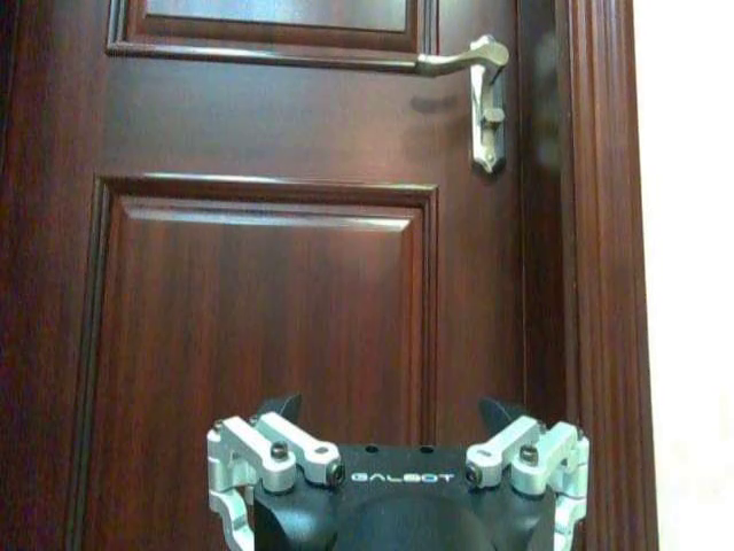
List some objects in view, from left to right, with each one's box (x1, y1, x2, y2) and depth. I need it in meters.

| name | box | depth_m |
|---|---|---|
| brown wooden door | [0, 0, 525, 550] | 0.493 |
| silver door handle | [415, 34, 509, 173] | 0.477 |

